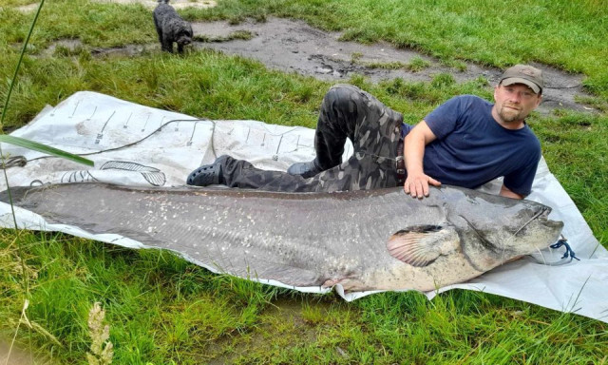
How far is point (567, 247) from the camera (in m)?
2.995
